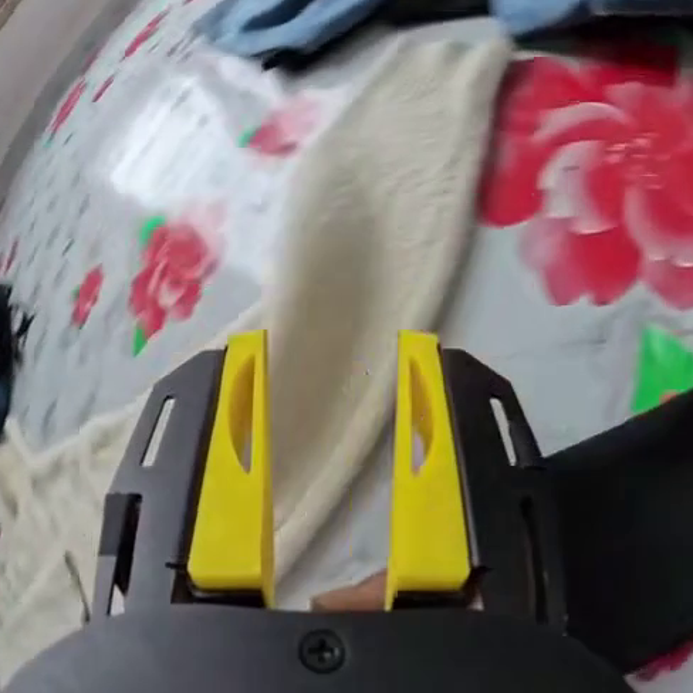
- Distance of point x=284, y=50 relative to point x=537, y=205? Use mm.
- 366 millimetres
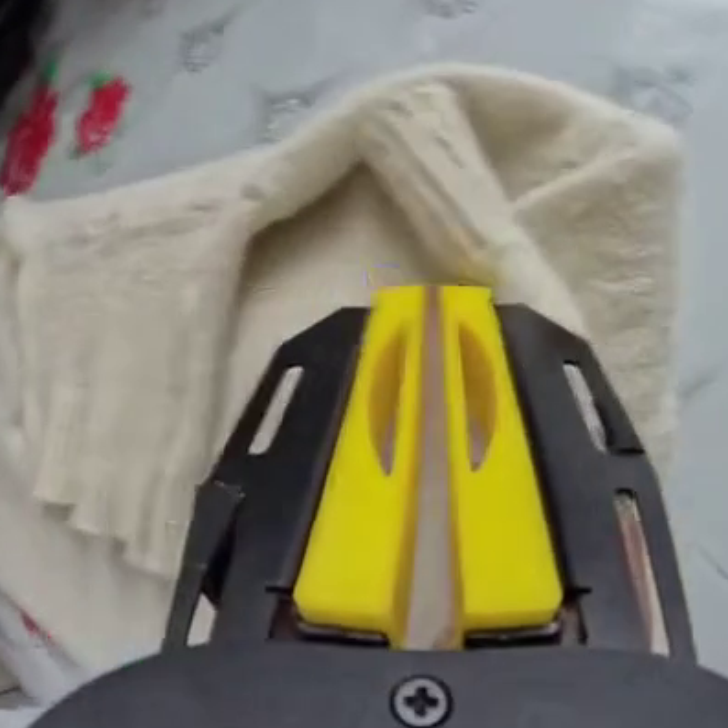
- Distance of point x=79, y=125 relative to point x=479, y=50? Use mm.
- 446 millimetres
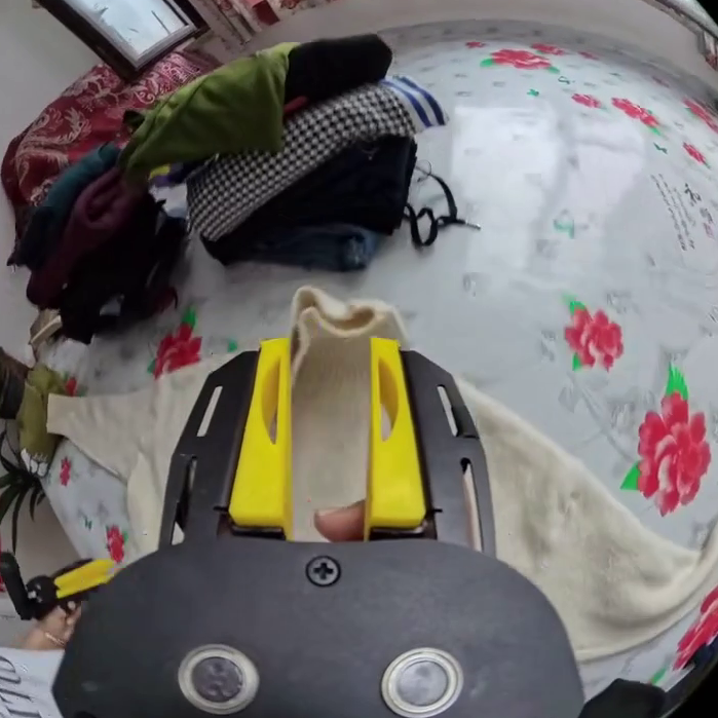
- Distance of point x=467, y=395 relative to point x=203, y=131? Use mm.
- 540 millimetres
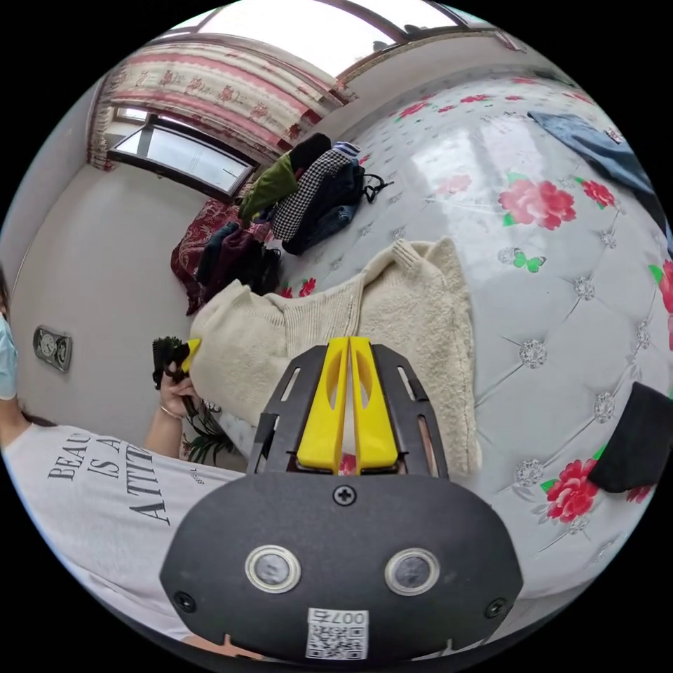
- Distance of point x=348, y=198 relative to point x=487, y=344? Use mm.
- 657 millimetres
